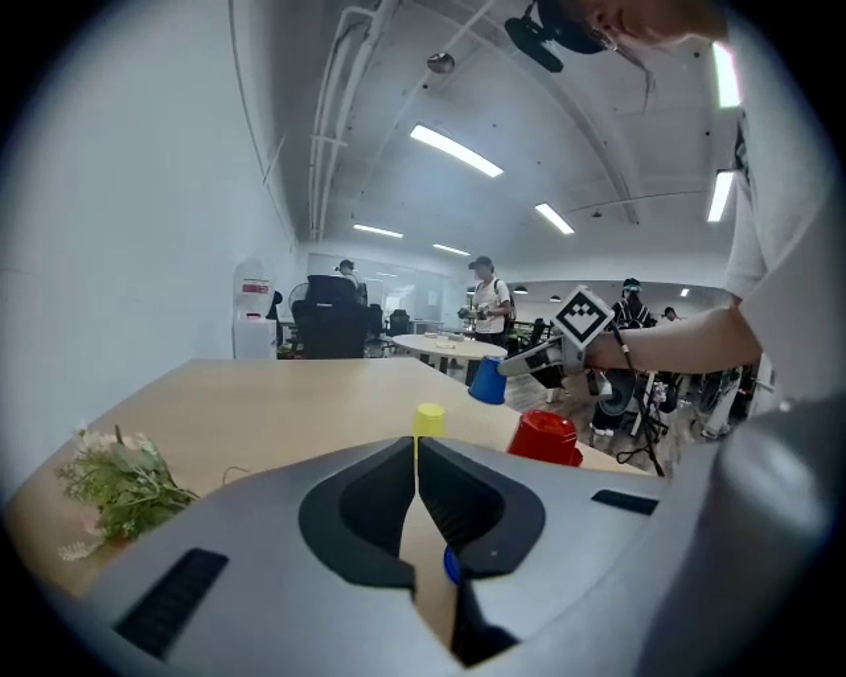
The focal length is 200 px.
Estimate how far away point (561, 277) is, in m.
4.329
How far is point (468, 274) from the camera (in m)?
6.397
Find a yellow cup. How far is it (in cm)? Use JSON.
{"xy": [430, 414], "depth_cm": 30.1}
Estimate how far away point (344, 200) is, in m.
4.214
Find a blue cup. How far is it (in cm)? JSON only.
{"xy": [489, 384], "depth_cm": 32.9}
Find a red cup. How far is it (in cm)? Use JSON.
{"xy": [545, 435], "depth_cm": 12.2}
